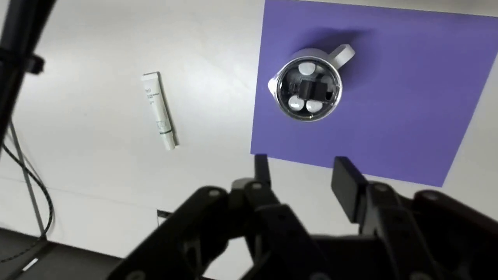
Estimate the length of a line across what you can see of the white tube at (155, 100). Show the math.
Actual size ~ 14.3 cm
Endpoints: (149, 74), (168, 150)
Size in the image = sqrt((168 - 149)**2 + (150 - 74)**2) = 78 px
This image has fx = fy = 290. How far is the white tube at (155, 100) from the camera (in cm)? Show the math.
Depth = focal length * actual size / size in the image = 290 * 14.3 / 78 = 53.2 cm
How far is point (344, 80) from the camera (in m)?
0.445
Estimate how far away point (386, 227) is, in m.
0.092
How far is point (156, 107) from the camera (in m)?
0.517
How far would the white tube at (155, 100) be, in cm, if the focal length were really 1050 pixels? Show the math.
Depth = focal length * actual size / size in the image = 1050 * 14.3 / 78 = 192.5 cm
